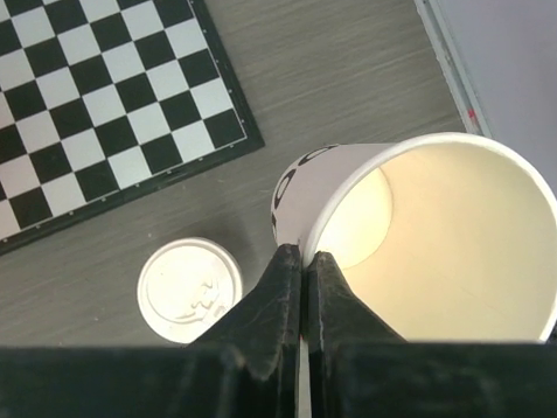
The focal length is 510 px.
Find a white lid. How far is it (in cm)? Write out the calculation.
Location: (189, 286)
Opposite edges: (147, 321), (225, 251)
Apparent size = √((225 − 147)² + (321 − 251)²) = 105 px
Actual size ≈ 8.8 cm
Distance from the camera = focal length × actual size / apparent size = 510 × 8.8 / 105 = 42.7 cm
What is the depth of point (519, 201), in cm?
16.5
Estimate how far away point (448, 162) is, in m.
0.179
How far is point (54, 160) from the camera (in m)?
0.523
